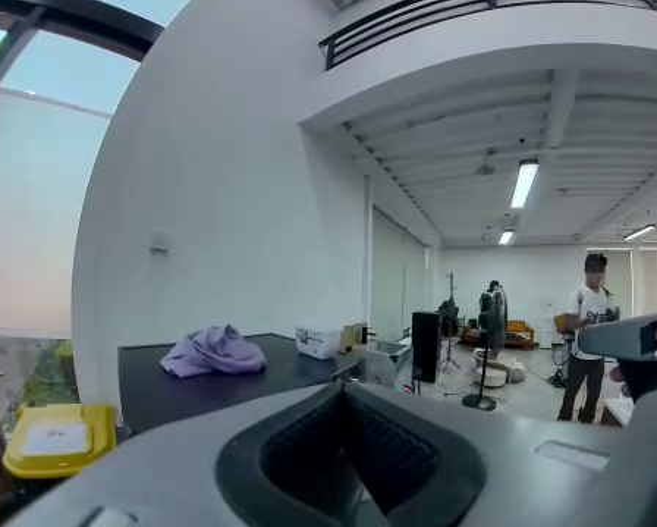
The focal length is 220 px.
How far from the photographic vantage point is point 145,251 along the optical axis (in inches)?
33.05

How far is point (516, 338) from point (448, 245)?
2.764 meters

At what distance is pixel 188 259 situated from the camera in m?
0.999

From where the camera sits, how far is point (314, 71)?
178.4 cm

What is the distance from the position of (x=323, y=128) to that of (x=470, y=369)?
401.8 cm

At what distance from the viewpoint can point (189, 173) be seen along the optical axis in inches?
39.39

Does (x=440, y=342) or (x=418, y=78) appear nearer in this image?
(x=418, y=78)

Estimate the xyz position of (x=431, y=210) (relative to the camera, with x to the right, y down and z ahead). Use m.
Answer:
(1.905, -1.000, 3.825)

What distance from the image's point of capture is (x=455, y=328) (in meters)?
4.741

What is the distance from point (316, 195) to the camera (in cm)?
177.4

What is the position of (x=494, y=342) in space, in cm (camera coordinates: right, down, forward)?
(185.9, 87.1, 201.2)

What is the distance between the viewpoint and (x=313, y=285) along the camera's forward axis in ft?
5.630

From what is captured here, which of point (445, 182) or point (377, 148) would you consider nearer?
point (377, 148)

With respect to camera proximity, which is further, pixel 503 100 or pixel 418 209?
pixel 418 209

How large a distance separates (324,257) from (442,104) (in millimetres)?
1642

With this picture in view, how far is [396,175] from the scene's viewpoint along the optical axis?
9.183 feet

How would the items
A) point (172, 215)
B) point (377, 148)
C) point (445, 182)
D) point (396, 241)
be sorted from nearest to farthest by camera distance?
1. point (172, 215)
2. point (377, 148)
3. point (445, 182)
4. point (396, 241)

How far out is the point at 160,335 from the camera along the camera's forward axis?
2.822 feet

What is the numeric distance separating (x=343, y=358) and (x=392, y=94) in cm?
161.8

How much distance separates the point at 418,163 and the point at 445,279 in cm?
361.5

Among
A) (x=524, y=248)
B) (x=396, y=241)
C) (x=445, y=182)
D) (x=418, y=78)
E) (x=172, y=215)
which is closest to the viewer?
(x=172, y=215)

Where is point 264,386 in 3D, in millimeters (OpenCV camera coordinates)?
(-131, 248, 402)

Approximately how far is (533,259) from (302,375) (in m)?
5.974
